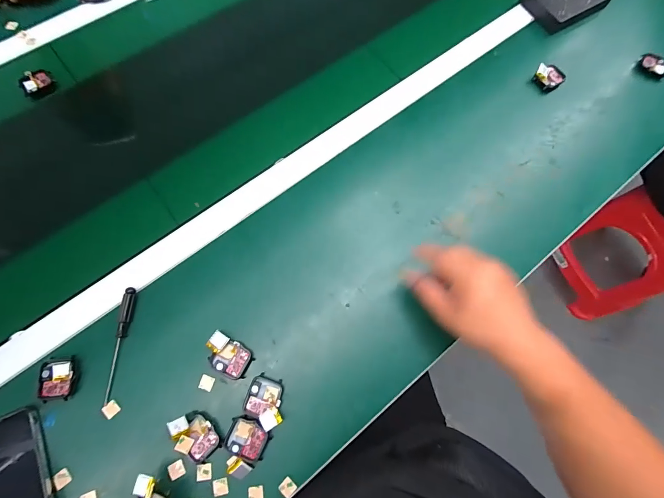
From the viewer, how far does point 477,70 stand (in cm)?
55.4

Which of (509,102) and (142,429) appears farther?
(509,102)

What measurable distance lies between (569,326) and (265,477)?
1.179 meters

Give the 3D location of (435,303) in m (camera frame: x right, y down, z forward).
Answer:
(0.111, 0.059, 0.363)

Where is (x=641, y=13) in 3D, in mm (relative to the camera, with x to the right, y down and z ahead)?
(553, -421, 605)

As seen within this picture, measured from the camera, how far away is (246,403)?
387 mm

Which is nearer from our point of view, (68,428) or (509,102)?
(68,428)

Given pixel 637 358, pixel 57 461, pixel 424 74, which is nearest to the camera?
pixel 57 461

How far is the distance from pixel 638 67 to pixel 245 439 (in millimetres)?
819

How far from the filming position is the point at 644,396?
3.553 ft

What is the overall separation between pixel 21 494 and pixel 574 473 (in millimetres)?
573

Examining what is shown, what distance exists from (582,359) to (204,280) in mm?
1276

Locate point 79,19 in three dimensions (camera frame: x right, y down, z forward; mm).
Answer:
(-416, -379, 558)

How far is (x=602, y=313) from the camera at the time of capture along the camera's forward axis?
42.76 inches

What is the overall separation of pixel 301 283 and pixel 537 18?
0.614 meters

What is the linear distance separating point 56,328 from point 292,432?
1.018ft

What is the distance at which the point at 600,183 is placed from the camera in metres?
0.493

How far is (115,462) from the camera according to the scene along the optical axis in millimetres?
377

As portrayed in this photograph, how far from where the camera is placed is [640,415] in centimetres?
108.6

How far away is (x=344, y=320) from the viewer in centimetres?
43.6

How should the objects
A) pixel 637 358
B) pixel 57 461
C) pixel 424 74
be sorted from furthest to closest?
pixel 637 358 > pixel 424 74 > pixel 57 461

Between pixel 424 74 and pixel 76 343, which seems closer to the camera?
pixel 76 343

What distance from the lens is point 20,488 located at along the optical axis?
0.361 m
